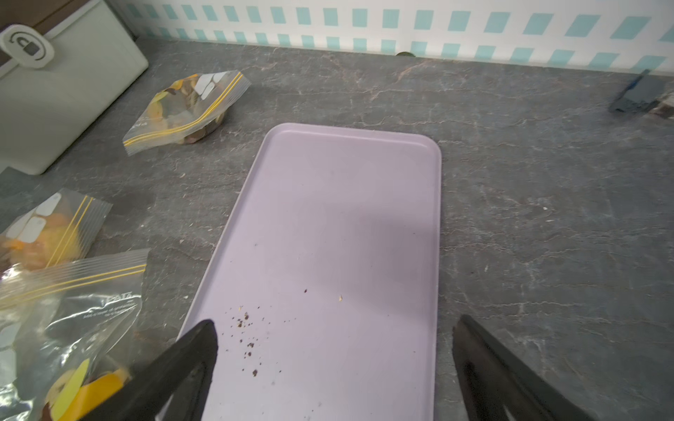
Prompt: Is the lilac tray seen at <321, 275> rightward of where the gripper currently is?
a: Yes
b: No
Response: b

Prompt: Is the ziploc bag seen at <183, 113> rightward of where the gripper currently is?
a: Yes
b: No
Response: b

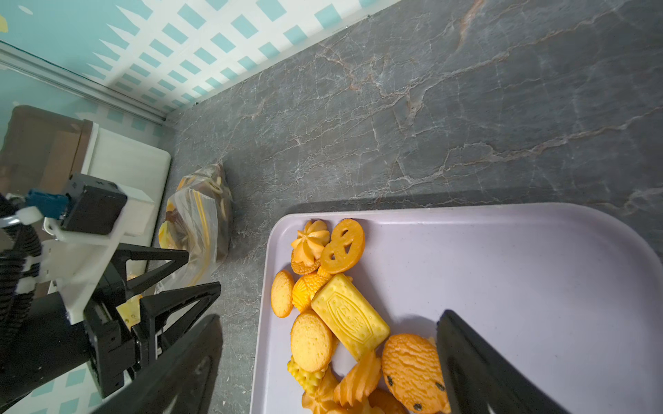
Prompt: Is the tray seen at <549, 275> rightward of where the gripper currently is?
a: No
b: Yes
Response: b

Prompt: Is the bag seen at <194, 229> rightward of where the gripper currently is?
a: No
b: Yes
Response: a

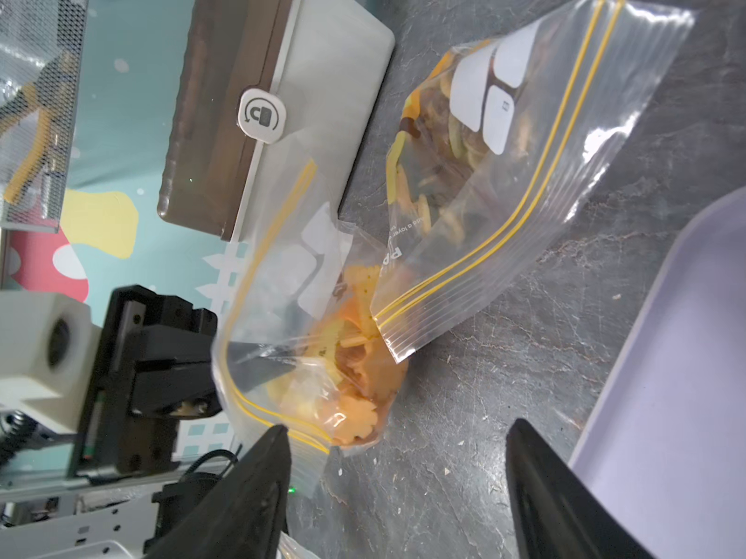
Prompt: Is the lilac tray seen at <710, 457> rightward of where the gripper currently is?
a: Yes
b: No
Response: a

